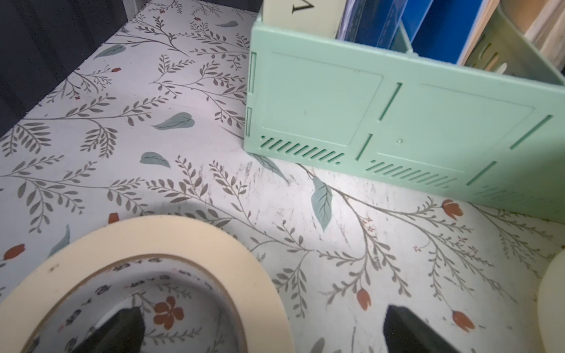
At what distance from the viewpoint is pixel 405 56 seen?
0.134 metres

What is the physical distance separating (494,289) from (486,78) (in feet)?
0.389

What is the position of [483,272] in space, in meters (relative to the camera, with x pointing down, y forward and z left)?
(0.057, 0.175, -0.126)

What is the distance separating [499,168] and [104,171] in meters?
0.260

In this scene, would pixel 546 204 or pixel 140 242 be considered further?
pixel 546 204

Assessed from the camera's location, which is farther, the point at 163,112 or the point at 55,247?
the point at 163,112

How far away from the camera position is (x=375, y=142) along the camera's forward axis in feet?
0.574

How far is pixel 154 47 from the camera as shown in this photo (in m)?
0.255

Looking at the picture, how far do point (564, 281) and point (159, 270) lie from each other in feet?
0.655

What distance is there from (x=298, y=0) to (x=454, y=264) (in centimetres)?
17.4

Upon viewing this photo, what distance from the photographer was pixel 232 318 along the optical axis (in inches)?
4.27

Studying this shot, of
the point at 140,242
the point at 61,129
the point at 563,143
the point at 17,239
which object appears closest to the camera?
the point at 140,242

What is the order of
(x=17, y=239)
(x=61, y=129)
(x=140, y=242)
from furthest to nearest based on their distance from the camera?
(x=61, y=129) → (x=17, y=239) → (x=140, y=242)

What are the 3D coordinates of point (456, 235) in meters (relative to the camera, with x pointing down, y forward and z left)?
(0.038, 0.188, -0.118)

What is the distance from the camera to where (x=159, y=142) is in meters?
0.188

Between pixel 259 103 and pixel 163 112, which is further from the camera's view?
pixel 163 112

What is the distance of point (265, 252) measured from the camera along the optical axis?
15.6 centimetres

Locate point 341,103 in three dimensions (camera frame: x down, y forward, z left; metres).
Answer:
(-0.041, 0.156, -0.034)

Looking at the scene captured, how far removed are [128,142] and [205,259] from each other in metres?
0.122

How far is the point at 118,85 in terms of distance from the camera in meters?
0.215

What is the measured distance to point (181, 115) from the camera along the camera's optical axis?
0.680 ft

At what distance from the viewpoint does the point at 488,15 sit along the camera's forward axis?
0.178m

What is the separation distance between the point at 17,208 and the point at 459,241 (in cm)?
28.4
